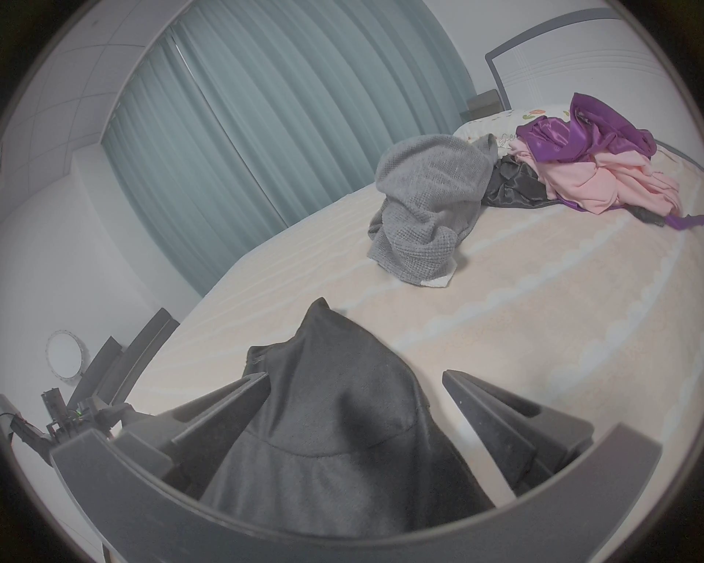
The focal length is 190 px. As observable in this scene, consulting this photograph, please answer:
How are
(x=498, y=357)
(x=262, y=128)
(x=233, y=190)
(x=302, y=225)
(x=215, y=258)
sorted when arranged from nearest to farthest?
(x=498, y=357)
(x=302, y=225)
(x=262, y=128)
(x=233, y=190)
(x=215, y=258)

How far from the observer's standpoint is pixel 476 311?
13.1 centimetres

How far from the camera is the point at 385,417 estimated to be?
0.10 m

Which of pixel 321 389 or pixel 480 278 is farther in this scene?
pixel 480 278

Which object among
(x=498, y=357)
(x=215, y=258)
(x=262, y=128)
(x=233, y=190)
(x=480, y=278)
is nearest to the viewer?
(x=498, y=357)

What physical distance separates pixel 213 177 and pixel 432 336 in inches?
73.05

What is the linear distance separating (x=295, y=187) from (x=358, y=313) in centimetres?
136.9

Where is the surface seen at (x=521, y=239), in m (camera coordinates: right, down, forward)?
(0.180, -0.044, 0.156)

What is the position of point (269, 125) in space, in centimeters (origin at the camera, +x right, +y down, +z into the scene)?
(-56.9, -108.0, 102.3)

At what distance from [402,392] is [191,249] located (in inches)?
93.84

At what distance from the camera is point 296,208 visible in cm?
137.2

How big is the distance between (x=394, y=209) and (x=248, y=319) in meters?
0.31

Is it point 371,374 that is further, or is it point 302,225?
point 302,225

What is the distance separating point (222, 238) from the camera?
61.51 inches

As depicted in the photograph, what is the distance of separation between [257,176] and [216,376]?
1.47 meters

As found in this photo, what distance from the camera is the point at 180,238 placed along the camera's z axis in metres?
1.58

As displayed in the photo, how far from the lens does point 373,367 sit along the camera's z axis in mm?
120

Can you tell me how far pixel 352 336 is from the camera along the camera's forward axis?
150 mm

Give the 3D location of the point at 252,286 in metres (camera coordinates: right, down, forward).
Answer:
(-0.273, 0.015, 0.487)

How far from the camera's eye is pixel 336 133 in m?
1.06

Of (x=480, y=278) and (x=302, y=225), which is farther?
(x=302, y=225)

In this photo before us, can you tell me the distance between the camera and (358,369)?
0.410 feet

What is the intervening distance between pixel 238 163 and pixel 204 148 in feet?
1.21
